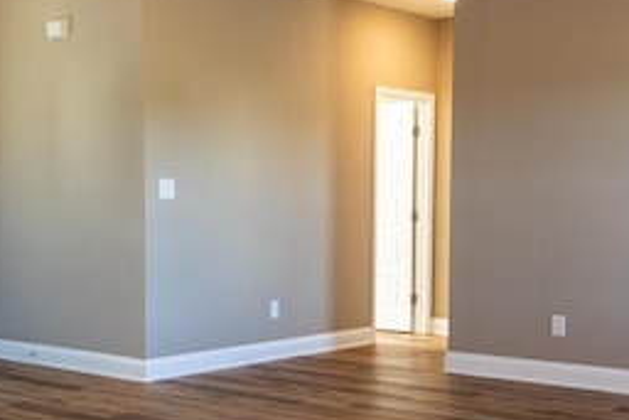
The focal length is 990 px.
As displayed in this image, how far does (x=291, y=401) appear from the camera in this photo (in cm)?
568

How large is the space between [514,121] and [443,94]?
235 centimetres

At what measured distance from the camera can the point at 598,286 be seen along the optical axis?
610cm

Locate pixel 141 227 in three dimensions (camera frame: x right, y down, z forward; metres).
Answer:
(-1.10, 0.11, 6.26)

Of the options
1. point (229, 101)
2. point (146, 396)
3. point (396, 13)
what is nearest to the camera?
point (146, 396)

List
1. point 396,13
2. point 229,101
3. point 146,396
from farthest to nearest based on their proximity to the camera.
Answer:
point 396,13, point 229,101, point 146,396

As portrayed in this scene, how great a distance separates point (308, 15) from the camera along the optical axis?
24.6 feet

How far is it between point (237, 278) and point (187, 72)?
145cm

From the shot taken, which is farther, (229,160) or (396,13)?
(396,13)

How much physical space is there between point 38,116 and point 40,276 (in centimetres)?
111

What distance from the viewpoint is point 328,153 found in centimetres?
766

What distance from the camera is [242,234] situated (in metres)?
6.95

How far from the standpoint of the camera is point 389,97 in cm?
834

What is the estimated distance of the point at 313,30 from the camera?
7524 millimetres

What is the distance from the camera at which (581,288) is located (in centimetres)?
617

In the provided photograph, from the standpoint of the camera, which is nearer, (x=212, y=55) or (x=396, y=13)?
(x=212, y=55)

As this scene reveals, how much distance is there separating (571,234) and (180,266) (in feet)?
8.13

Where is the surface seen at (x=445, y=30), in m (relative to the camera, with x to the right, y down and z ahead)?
(1.11, -1.51, 8.71)

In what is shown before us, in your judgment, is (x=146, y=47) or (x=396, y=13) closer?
(x=146, y=47)

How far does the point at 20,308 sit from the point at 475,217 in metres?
3.26

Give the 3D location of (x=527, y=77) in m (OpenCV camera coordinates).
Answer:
(1.32, -0.82, 6.41)

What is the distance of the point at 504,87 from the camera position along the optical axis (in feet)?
21.3

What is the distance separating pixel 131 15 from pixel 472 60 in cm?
221
